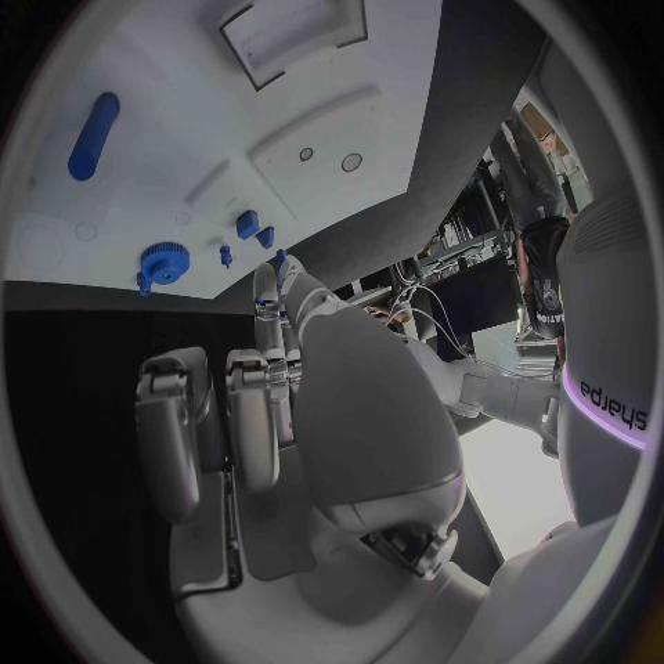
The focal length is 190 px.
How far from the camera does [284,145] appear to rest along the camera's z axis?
0.121 meters

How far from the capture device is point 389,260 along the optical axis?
1.893 ft

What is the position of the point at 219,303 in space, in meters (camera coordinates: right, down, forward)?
(-0.244, -0.052, 0.377)

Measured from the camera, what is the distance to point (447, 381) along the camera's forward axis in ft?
1.212

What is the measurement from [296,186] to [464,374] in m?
0.479

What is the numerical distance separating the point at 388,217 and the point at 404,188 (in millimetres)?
82

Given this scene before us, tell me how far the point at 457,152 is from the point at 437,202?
0.131 meters

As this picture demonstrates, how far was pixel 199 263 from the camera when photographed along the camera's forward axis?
213 mm

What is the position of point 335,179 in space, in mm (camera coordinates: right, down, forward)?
(9, -135, 178)

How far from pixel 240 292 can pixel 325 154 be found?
0.311m

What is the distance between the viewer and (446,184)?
0.249m

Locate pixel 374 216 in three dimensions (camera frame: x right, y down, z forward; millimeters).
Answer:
(82, -163, 296)

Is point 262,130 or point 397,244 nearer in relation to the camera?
point 262,130

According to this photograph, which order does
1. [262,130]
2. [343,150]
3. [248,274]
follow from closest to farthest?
1. [262,130]
2. [343,150]
3. [248,274]

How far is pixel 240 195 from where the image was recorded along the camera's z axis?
0.148 meters

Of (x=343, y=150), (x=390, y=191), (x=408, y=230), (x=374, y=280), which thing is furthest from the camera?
(x=374, y=280)

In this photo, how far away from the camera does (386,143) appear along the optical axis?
0.147 meters

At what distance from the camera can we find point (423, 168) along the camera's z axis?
20.3cm

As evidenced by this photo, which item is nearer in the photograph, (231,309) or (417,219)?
(417,219)

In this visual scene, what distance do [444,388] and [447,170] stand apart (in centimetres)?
35.0

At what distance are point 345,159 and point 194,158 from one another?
13.6 centimetres

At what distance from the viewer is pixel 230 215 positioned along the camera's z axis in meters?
0.163

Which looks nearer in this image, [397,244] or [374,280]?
[397,244]
